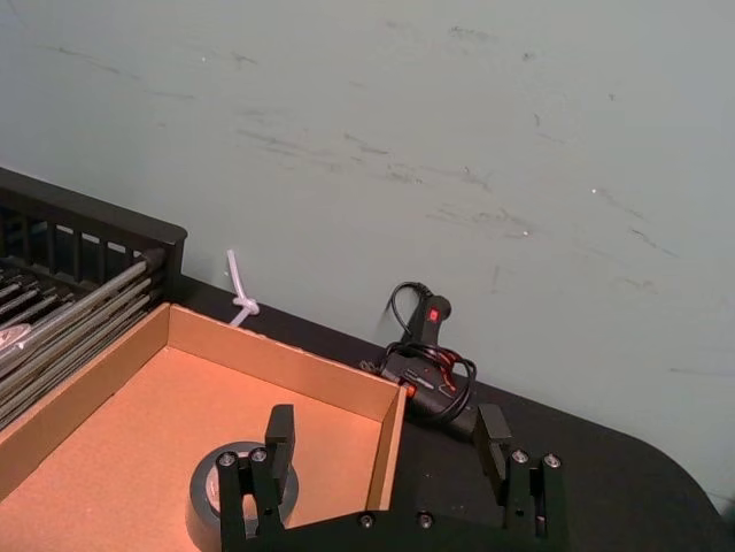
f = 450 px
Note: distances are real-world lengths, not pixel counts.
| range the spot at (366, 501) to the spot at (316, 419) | 7.6 centimeters |
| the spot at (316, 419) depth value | 34.6 centimeters |
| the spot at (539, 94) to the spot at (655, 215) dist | 14.1 centimeters |
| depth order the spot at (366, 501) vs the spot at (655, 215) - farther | the spot at (655, 215) |
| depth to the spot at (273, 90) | 38.4 centimeters |
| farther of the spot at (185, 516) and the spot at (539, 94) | the spot at (539, 94) |
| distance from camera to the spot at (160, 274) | 34.5 centimeters |
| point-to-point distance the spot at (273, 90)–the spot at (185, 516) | 32.5 centimeters |
